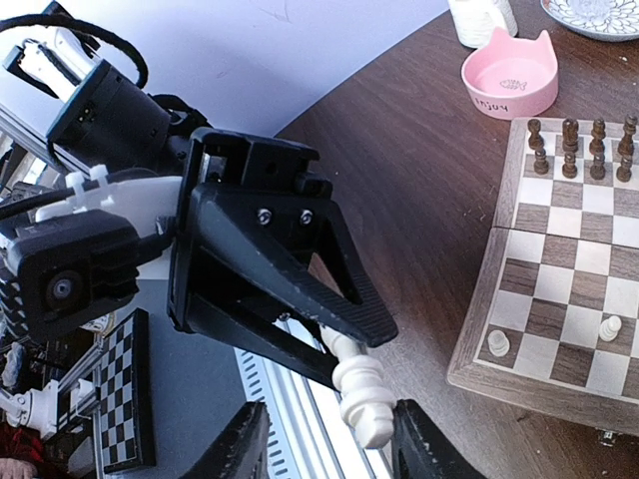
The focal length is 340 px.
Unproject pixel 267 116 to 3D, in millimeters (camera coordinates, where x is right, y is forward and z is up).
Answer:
(-114, 641, 240)

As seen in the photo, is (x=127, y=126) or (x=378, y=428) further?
(x=127, y=126)

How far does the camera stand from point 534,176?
0.913ft

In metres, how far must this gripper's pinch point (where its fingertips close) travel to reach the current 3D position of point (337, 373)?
0.014

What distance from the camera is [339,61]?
0.604 meters

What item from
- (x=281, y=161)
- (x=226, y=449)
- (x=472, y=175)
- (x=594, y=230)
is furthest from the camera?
(x=472, y=175)

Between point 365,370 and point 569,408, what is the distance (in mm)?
204

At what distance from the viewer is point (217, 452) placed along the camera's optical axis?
64 millimetres

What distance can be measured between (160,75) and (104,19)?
0.156 meters

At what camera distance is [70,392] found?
23.27 inches

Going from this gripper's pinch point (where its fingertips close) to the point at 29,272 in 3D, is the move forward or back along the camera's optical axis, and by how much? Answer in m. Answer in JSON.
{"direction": "back", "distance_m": 0.019}

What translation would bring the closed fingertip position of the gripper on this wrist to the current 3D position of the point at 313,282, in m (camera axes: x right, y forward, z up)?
(-0.005, 0.021, 0.039)

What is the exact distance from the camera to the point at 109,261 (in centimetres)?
9.9

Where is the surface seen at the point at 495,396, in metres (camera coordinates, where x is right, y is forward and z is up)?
(0.130, 0.215, -0.121)

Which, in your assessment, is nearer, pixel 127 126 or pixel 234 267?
pixel 234 267

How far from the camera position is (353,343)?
109 mm

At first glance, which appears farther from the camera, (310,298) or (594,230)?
(594,230)

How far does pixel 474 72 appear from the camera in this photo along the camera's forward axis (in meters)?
0.388

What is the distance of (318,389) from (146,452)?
306 mm

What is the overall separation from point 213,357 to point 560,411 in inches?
15.88

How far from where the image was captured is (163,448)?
389 mm

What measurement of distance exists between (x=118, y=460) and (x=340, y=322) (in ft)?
1.793

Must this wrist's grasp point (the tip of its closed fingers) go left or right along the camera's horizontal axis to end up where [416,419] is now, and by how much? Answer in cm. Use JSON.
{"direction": "right", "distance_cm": 2.3}

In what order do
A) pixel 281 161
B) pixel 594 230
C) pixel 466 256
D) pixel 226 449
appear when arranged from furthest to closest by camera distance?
pixel 466 256 > pixel 594 230 > pixel 281 161 > pixel 226 449

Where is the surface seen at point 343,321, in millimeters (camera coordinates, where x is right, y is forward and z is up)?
(6, 105, -27)

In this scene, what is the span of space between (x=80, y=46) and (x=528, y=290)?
0.471 meters

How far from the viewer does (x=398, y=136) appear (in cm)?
43.7
